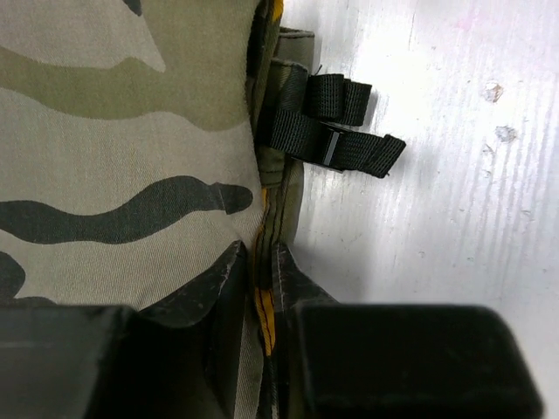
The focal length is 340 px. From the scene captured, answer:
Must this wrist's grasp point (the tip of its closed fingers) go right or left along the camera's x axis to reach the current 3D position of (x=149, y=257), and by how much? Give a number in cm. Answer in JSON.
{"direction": "left", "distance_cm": 5.6}

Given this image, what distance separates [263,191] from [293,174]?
15 millimetres

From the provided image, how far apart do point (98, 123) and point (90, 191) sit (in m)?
0.04

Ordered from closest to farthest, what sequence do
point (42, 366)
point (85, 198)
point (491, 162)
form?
point (42, 366) → point (491, 162) → point (85, 198)

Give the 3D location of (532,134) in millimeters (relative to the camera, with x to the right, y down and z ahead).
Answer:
(92, -28, 120)

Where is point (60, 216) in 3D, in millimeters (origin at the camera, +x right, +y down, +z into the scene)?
(-114, 2, 182)

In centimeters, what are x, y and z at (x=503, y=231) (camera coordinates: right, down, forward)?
(8.7, 0.7, 12.8)

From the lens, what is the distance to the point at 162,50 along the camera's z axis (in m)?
0.15

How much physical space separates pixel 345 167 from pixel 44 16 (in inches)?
6.56

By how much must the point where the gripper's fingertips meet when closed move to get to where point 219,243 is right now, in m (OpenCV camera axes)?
(-0.019, -0.003, 0.010)

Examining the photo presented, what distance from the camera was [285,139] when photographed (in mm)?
137

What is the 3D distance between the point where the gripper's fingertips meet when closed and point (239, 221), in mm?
17

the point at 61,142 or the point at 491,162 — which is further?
the point at 61,142

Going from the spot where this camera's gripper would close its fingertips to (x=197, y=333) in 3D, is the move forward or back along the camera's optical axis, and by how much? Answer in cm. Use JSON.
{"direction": "back", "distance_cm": 9.2}

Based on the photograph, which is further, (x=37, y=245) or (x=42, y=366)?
(x=37, y=245)

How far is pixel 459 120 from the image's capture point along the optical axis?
0.13m

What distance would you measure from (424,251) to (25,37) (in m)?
0.21

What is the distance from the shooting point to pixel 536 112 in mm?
119

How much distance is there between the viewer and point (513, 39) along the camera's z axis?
0.12 m

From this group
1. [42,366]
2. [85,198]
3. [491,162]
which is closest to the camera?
[42,366]

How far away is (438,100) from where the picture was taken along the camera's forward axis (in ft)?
0.42

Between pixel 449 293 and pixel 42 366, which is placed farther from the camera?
pixel 449 293

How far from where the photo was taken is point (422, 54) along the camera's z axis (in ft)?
0.42

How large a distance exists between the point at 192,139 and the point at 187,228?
0.04 m

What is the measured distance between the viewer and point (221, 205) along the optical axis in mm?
156

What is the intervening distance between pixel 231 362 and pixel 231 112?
96mm

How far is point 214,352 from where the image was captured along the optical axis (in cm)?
7.2
